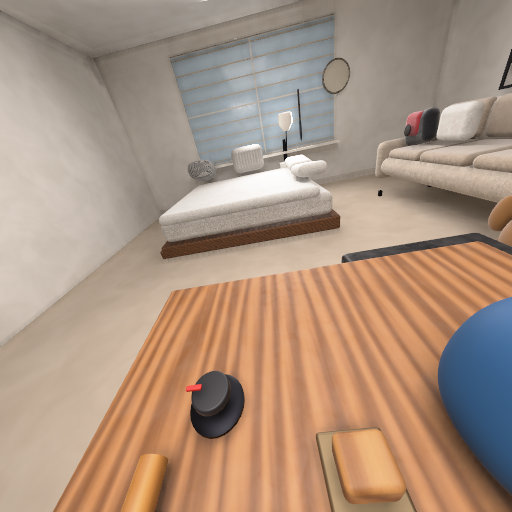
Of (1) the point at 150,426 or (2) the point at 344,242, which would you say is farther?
(2) the point at 344,242

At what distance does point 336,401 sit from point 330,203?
7.772ft

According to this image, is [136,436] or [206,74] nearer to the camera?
[136,436]

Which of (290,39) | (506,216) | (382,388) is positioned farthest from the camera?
(290,39)

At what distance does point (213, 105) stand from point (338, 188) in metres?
2.928

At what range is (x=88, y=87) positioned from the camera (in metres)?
3.276

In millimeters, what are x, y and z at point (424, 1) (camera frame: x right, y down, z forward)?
(2717, -4104, 3203)

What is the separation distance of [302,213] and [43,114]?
3460 mm

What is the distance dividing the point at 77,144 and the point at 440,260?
13.848 ft

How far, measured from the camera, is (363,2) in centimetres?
320.1

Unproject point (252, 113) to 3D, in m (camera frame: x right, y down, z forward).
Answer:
(-0.069, -2.799, 3.901)

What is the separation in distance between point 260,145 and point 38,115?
10.882 feet

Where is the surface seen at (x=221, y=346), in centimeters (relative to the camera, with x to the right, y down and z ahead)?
(-7.9, 20.6, 45.3)

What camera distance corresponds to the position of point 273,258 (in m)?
2.177

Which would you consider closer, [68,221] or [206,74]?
[68,221]

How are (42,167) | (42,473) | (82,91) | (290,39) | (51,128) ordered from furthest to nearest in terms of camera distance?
(290,39), (82,91), (51,128), (42,167), (42,473)

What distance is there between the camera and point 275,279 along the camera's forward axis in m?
0.627

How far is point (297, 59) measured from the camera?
351.8cm

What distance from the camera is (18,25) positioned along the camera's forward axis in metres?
2.371

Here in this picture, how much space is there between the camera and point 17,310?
1924mm

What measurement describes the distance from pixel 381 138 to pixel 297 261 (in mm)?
3954

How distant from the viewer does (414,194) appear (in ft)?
9.773

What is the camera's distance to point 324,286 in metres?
0.558
